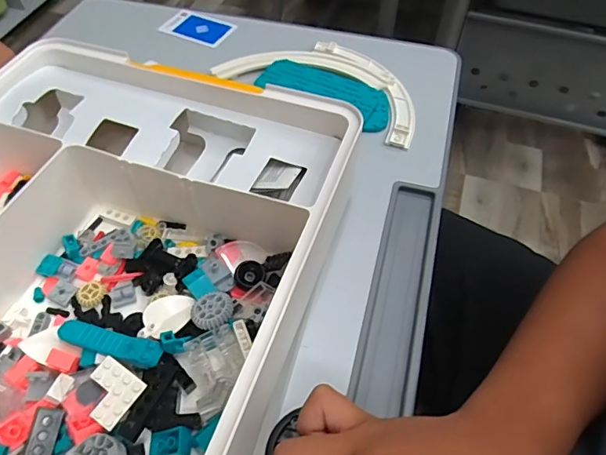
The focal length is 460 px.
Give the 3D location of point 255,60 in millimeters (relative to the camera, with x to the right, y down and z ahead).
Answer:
(-53, -189, 524)

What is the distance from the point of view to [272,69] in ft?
1.661

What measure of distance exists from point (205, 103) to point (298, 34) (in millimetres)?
236

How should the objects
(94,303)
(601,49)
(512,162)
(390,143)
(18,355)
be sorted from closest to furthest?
(18,355)
(94,303)
(390,143)
(601,49)
(512,162)

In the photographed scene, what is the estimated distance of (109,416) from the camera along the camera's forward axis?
0.907ft

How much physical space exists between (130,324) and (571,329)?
0.295 m

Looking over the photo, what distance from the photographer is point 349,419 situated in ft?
0.845

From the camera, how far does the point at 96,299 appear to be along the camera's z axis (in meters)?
0.336

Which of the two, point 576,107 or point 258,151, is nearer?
point 258,151

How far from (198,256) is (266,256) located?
5.3 cm

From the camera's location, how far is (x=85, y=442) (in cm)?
27.2

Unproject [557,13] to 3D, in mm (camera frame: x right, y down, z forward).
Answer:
(521, -438, 952)

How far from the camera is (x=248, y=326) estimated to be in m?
0.322

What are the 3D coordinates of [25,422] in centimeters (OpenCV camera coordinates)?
(-16.5, 11.6, 27.6)

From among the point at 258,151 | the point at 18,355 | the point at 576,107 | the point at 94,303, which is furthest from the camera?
the point at 576,107

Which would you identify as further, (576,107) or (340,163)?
(576,107)

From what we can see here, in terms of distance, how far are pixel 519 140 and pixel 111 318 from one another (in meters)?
1.380

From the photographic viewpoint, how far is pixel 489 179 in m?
1.233

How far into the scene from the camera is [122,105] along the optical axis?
0.391 meters

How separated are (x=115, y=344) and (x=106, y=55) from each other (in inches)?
9.93

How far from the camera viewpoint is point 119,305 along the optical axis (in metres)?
0.337

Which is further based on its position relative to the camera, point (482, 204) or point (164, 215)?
point (482, 204)

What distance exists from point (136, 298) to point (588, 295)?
0.313m
